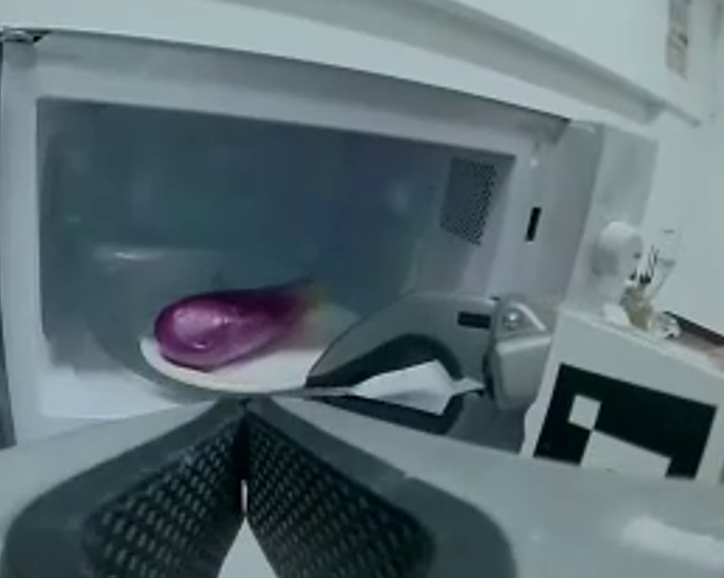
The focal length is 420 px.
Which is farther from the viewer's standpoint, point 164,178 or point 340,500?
point 164,178

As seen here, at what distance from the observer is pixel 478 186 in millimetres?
305

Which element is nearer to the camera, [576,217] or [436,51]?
[576,217]

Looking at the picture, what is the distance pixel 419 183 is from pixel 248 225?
23.0 cm

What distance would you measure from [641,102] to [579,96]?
2.089 feet

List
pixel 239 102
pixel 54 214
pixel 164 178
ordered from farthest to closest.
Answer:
pixel 164 178, pixel 54 214, pixel 239 102

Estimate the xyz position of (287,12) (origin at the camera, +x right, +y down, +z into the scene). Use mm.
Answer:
(-199, -859, 1130)

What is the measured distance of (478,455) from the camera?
0.08 meters

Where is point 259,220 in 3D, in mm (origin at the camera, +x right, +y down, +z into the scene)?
(-123, -82, 501)

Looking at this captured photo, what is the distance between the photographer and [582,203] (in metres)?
0.28

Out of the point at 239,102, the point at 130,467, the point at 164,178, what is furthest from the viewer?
the point at 164,178

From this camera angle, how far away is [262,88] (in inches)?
7.21

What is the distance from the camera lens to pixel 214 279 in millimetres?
439

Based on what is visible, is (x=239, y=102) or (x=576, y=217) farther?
(x=576, y=217)

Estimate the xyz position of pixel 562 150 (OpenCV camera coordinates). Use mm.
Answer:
(142, -90, 283)

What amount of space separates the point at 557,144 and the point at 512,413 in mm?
193

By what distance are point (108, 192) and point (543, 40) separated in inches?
73.13

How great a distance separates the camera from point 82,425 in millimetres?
217

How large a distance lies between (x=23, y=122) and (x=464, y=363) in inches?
8.96

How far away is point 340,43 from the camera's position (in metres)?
1.26

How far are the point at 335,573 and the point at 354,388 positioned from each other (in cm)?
16.3

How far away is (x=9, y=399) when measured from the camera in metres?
0.18

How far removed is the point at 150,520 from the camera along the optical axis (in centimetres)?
6.9
